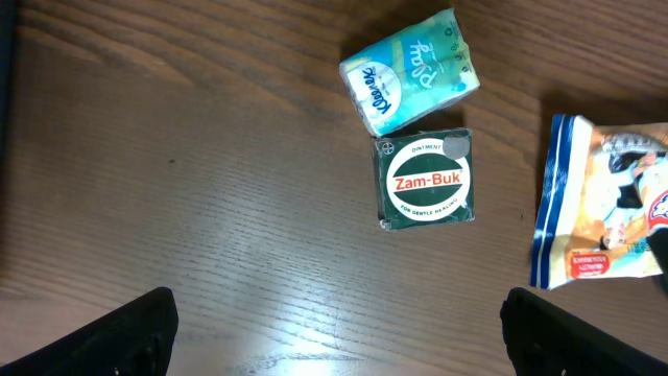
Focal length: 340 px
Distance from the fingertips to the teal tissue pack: 15.4 centimeters.
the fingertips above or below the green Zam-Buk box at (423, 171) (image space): Below.
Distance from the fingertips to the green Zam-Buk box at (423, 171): 14.7 centimeters.
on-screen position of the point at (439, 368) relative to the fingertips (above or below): Below.
